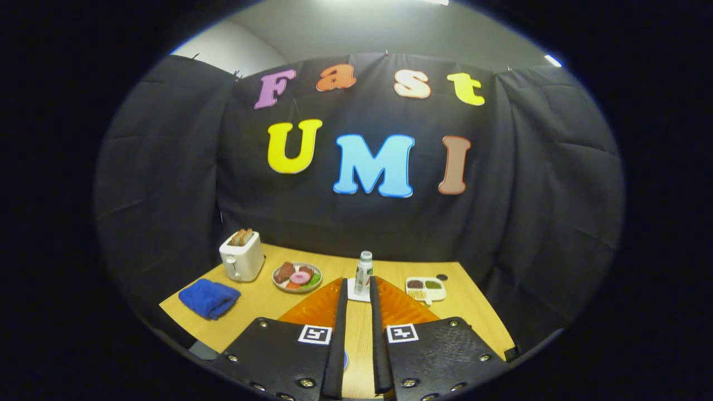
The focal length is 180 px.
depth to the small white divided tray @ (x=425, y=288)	63.7 centimetres
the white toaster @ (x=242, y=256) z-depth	53.7 centimetres
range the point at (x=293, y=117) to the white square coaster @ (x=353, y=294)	91.8 centimetres
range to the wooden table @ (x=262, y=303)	48.5 centimetres
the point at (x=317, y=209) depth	83.2 centimetres
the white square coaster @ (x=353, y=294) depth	58.5 centimetres
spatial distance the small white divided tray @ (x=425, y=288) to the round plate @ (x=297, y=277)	51.3 centimetres
